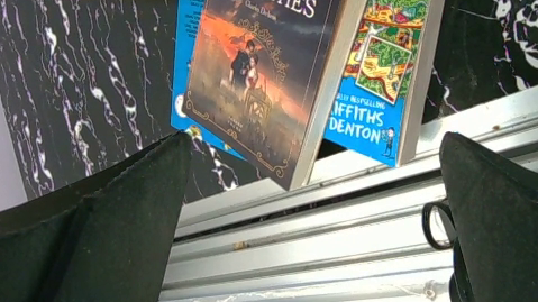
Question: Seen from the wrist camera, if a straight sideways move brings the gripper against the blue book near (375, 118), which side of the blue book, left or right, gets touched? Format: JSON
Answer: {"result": "left"}

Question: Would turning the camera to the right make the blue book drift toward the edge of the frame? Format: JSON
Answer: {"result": "no"}

